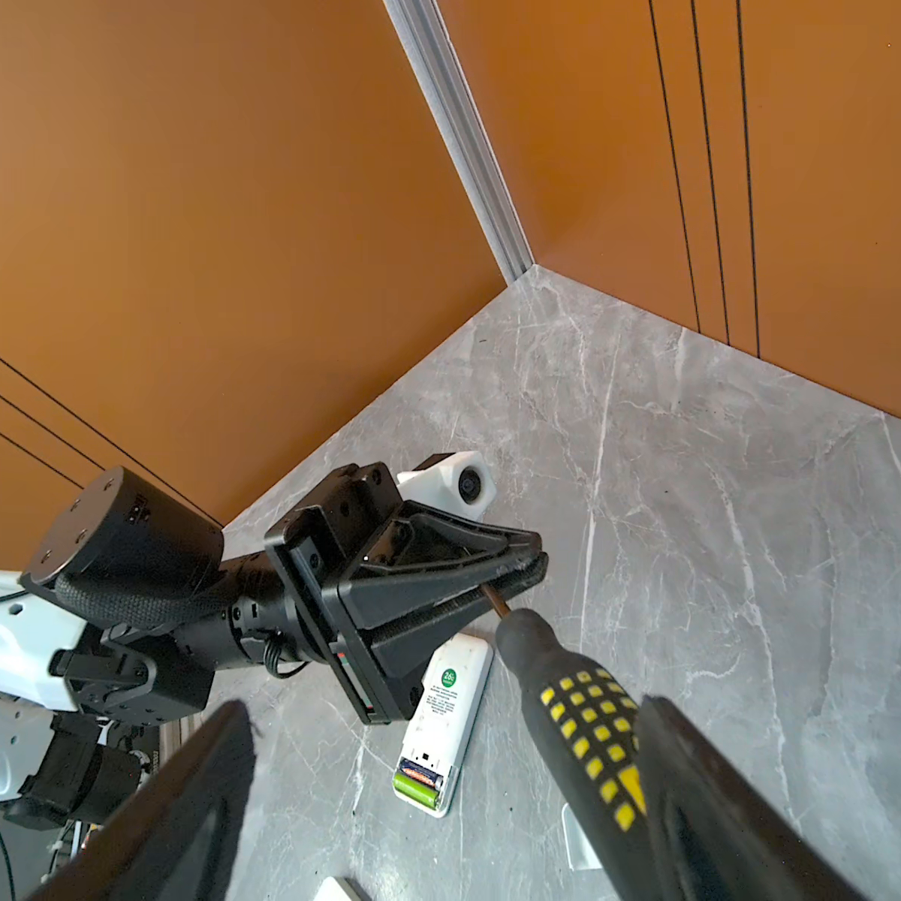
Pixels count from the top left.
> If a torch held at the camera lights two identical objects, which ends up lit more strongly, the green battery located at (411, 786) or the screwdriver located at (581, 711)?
the screwdriver
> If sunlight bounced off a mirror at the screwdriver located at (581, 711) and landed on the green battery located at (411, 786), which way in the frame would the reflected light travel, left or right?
left
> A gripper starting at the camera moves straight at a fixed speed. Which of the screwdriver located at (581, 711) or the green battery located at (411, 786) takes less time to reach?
the screwdriver
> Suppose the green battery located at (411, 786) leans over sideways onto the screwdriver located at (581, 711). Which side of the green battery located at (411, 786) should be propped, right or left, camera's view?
right
